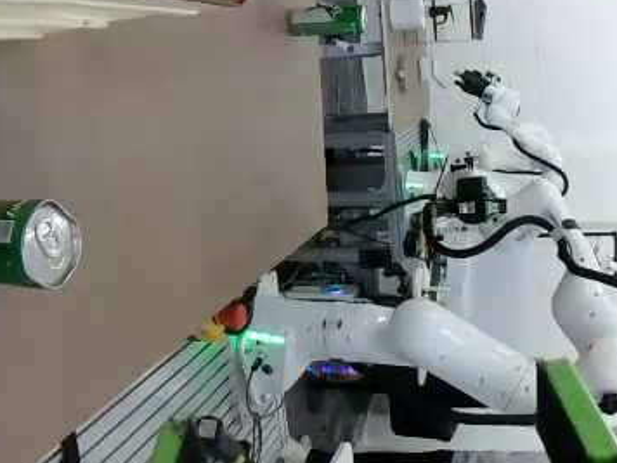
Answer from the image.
camera range to pixel (390, 177): 2.70 meters
range pixel (496, 16) to pixel (595, 108): 1.00 meters
distance from camera to pixel (595, 108): 4.24 meters
